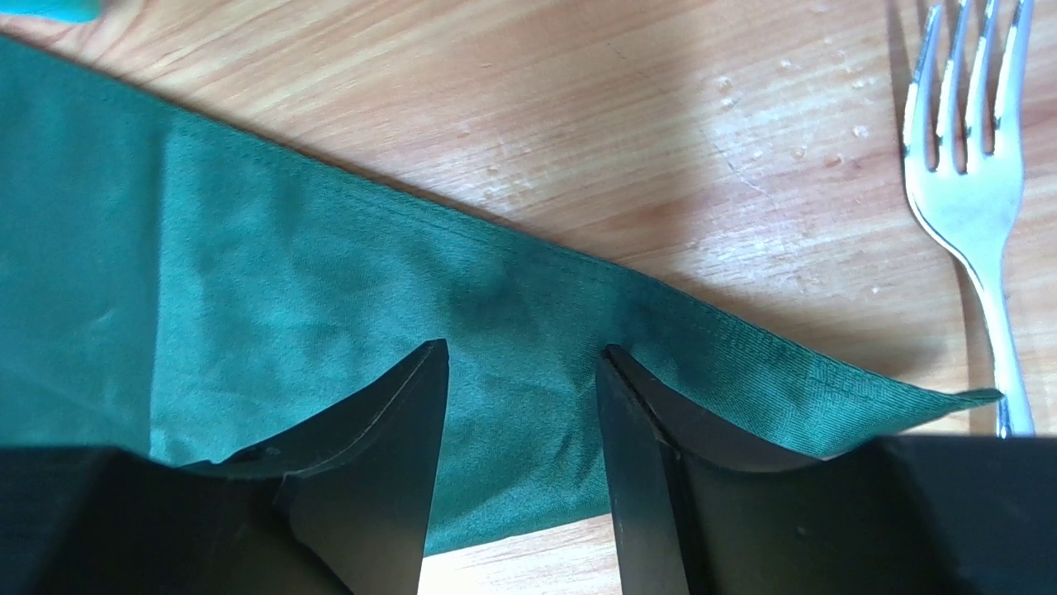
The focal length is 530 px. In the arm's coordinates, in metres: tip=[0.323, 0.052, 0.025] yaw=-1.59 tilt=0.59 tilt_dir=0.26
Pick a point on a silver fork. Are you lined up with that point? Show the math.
Silver fork: pixel (963, 201)
Spot straight below the gripper: (524, 347)
Offset right in the image ≈ 0.106 m
Offset up in the image ≈ 0.044 m
Image right, in the arm's axes = (cos(yaw), sin(yaw)) = (cos(-1.59), sin(-1.59)) = (-0.019, -1.000)
Image up, in the arm's axes = (-sin(yaw), cos(yaw)) = (1.000, -0.019)
Move = offset right · image right + offset up · image up = 0.106 · (-0.019, -1.000) + 0.044 · (1.000, -0.019) = (0.042, -0.107) m
Target = tip + move = (0.323, 0.052) + (0.042, -0.107) = (0.365, -0.055) m
Length of the move = √(0.042² + (-0.107)²) = 0.115 m
Lined up (within 0.02 m)? 0.115 ≥ 0.02, so no
